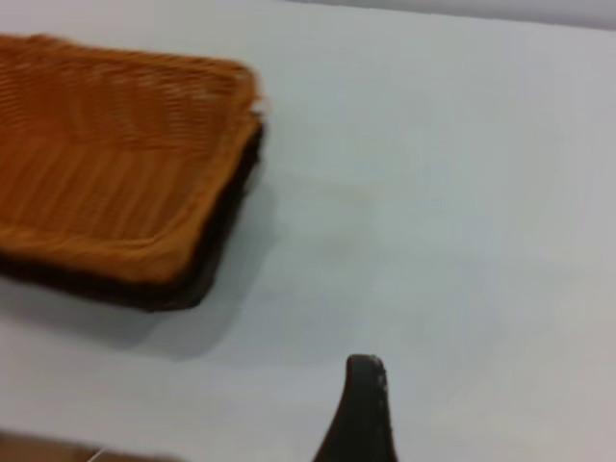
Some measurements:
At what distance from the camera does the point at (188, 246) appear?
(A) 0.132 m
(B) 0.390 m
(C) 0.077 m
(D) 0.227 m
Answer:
(B)
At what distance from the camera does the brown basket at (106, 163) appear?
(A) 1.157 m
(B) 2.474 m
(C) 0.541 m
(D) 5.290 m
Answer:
(C)
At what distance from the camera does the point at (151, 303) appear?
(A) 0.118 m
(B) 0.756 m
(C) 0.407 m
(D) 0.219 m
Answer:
(C)
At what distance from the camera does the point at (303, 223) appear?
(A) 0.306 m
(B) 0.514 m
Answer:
(B)
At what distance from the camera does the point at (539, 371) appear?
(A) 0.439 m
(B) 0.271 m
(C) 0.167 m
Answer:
(A)
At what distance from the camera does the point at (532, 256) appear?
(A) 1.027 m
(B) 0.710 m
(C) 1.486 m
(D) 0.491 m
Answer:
(D)
